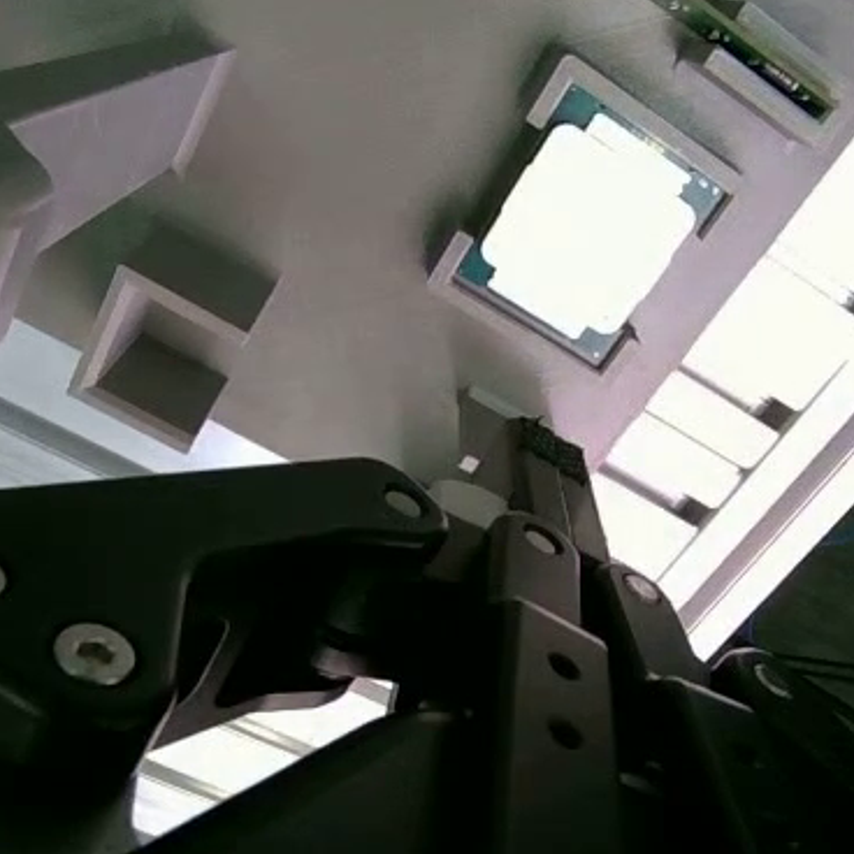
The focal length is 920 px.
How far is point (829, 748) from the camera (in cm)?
11.0
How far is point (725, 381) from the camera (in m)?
0.272
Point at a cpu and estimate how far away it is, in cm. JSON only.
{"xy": [588, 216], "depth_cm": 22.9}
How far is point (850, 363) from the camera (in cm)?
26.7
